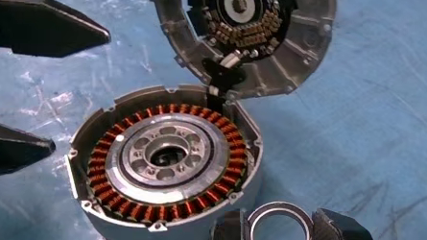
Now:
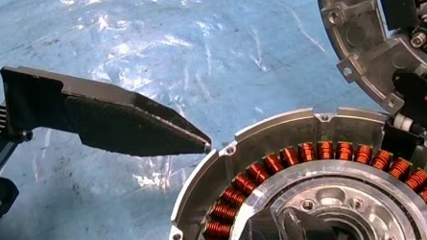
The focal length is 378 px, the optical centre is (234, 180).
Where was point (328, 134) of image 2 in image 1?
[175, 101]
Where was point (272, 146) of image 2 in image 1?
[139, 108]
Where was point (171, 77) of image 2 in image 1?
[82, 78]
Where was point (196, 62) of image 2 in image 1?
[100, 68]
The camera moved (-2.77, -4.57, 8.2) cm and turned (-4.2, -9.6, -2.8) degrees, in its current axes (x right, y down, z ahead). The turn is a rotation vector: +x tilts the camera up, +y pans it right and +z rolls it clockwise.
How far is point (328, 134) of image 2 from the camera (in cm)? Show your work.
Match in image 1: (175, 101)
Lens distortion: small
Without the rotation = (175, 101) rotated by (4.2, 9.6, 2.8) degrees = (243, 71)
Disparity in x = 243 − 328 = -85 px
Pixels from centre = 243 − 234 = 9 px
Depth = (focal length × move right − pixels from centre × move ahead) / disparity = (378 × (-2.77) − 9 × 8.2) / (-85) = (-1047.06 − 73.8) / (-85) = -1120.86 / (-85) = 13.2 cm
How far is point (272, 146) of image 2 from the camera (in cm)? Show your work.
Match in image 1: (139, 108)
Lens distortion: small
Without the rotation = (139, 108) rotated by (4.2, 9.6, 2.8) degrees = (207, 78)
Disparity in y = 78 − 146 = -68 px
Pixels from centre = 78 − 180 = -102 px
Depth = (focal length × move down − pixels from centre × move ahead) / disparity = (378 × (-4.57) − (-102) × 8.2) / (-68) = (-1727.46 − (-836.4)) / (-68) = -891.06 / (-68) = 13.1 cm
